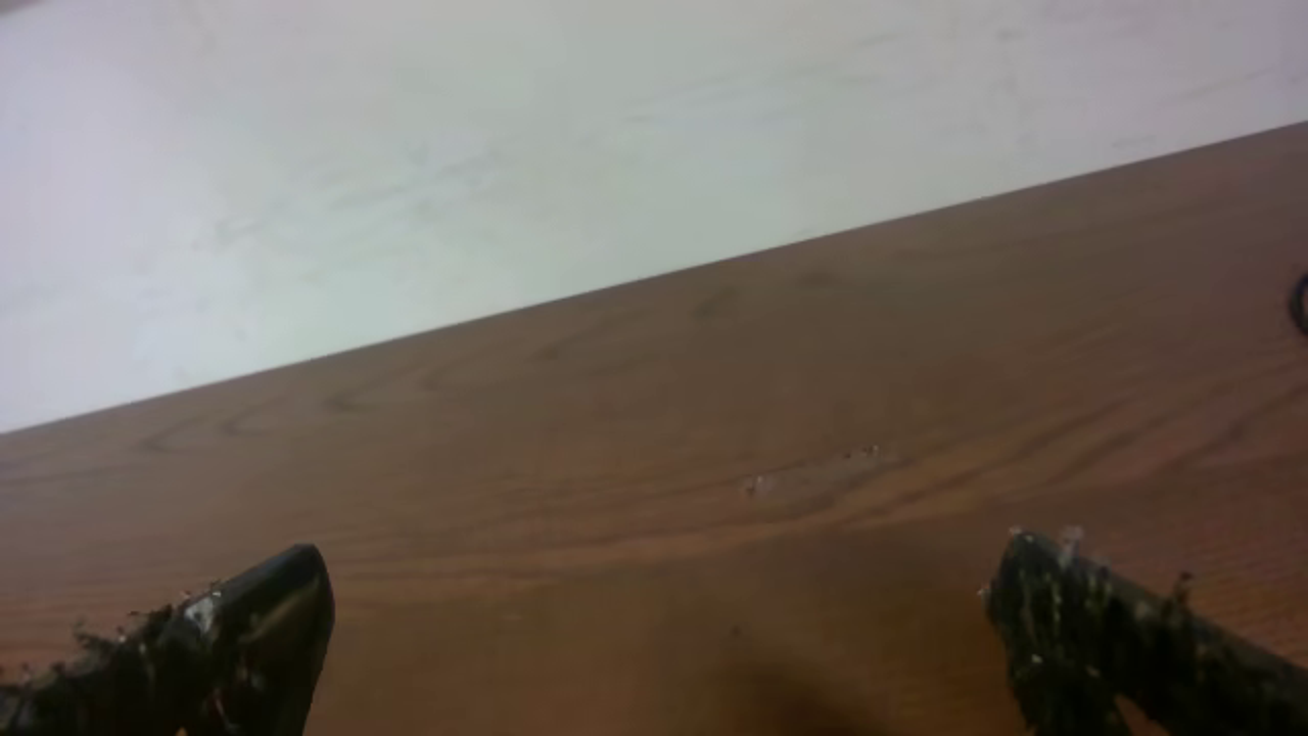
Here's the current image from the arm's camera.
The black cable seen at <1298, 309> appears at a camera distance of 347 mm.
